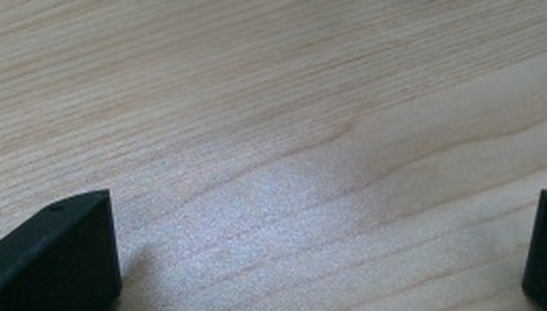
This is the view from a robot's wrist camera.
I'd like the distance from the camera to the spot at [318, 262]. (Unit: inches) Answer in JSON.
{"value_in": 4.7}
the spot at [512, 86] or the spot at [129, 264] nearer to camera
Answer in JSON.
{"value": "spot at [129, 264]"}
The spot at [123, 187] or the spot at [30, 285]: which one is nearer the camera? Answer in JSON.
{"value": "spot at [30, 285]"}
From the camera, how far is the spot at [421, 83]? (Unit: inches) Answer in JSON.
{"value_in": 5.8}
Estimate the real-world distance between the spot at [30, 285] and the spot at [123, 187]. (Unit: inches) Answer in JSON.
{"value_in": 2.6}
